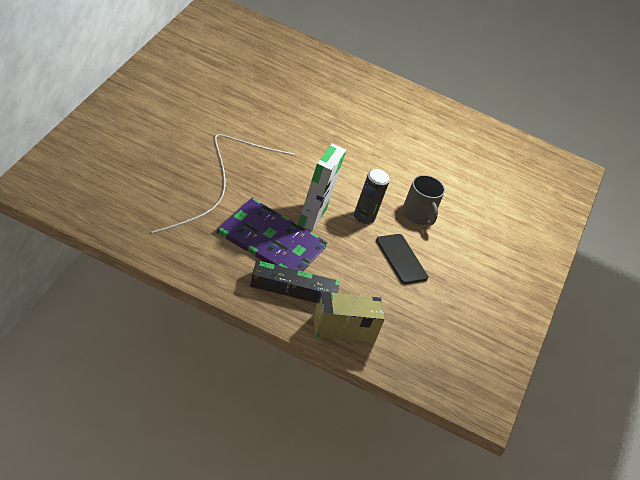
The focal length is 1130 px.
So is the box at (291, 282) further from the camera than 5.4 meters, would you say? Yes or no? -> No
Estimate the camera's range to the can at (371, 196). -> The camera is 2.60 meters from the can at (371, 196).
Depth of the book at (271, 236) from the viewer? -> It's roughly 2.54 meters from the lens.
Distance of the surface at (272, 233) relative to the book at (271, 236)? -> roughly 0.01 meters
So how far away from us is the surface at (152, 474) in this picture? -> 2.76 meters.
